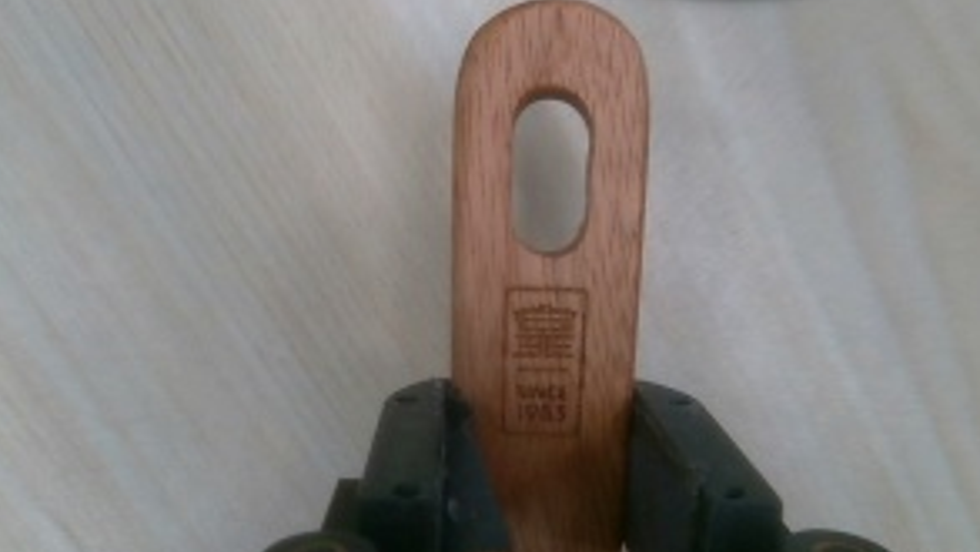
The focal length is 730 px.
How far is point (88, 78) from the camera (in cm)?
12.0
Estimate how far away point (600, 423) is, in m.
0.09
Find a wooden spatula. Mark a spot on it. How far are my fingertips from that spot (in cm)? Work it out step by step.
Where the fingertips would meet: at (524, 430), depth ≈ 11.2 cm
Wooden spatula: at (543, 306), depth ≈ 8.6 cm
Forward = object depth - fingertip depth = 8.6 - 11.2 = -2.6 cm
Right of the fingertips ≈ 0.0 cm
Down from the fingertips ≈ -1.6 cm
Total distance = sqrt(forward^2 + right^2 + down^2) = sqrt((-2.6)^2 + 0.0^2 + (-1.6)^2) = 3.1 cm
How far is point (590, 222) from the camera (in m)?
0.09
